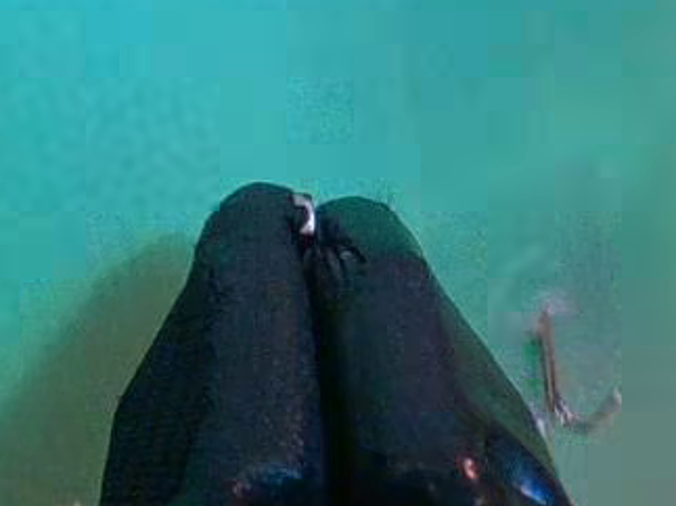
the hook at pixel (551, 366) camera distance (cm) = 18.9
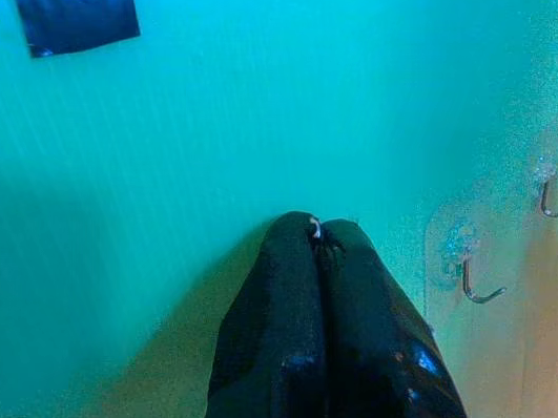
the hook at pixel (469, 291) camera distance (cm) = 18.6
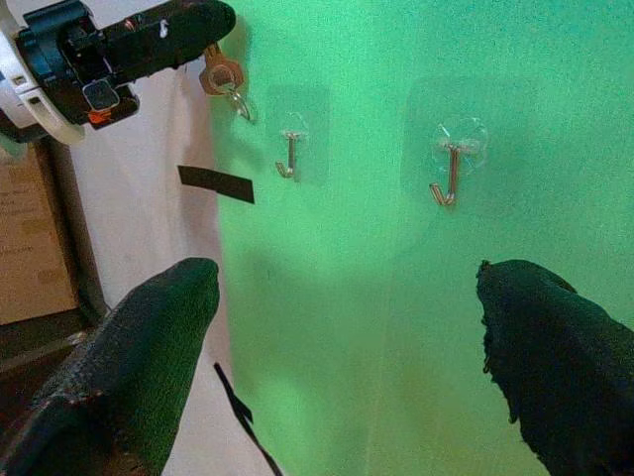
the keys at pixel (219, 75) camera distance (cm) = 26.1
